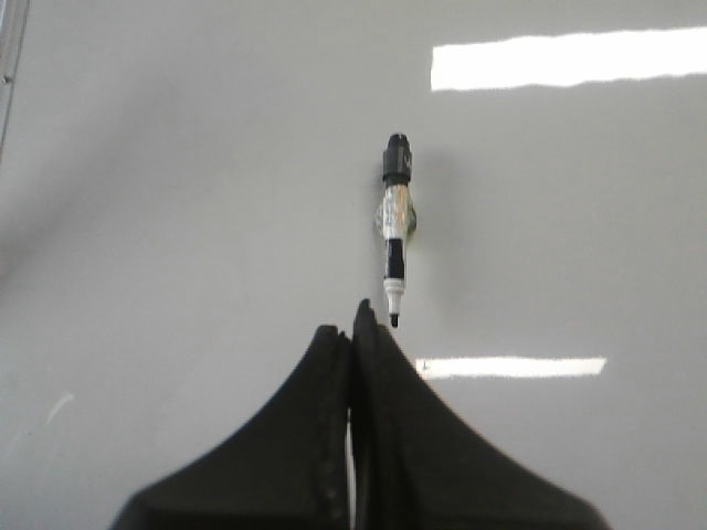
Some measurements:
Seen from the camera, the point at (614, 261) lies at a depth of 0.381 metres.
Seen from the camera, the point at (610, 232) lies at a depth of 0.387 metres.
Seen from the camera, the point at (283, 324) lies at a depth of 0.379 metres.
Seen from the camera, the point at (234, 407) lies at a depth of 0.363 metres.
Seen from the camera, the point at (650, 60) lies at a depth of 0.424 metres.
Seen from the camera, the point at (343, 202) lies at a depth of 0.404 metres.
